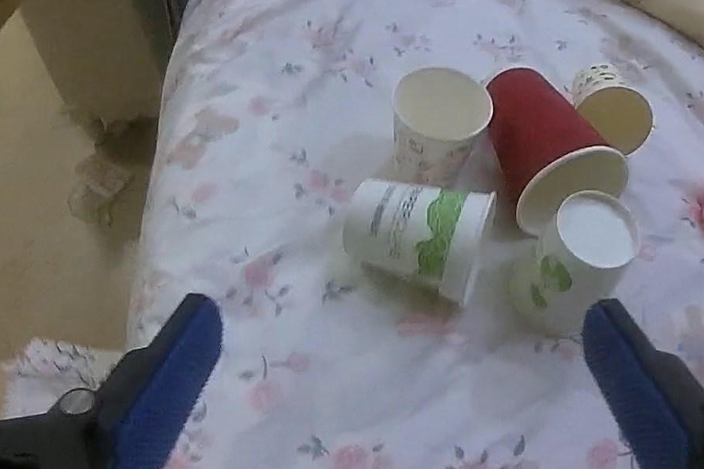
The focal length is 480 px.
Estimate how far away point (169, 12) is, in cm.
51.0
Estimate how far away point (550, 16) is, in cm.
54.2
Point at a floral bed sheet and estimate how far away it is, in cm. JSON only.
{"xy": [398, 450], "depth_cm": 23.5}
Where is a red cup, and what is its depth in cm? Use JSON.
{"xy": [543, 145], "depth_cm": 30.9}
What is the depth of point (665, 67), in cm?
47.9
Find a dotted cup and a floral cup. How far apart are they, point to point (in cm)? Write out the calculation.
Dotted cup: at (614, 109), depth ≈ 36.7 cm
Floral cup: at (438, 130), depth ≈ 31.3 cm
Difference in the image plane ≈ 15.3 cm
Depth difference = 36.7 − 31.3 = 5.4 cm
Distance = √(difference in the image plane² + depth difference²) = √(15.3² + 5.4²) = 16.2 cm
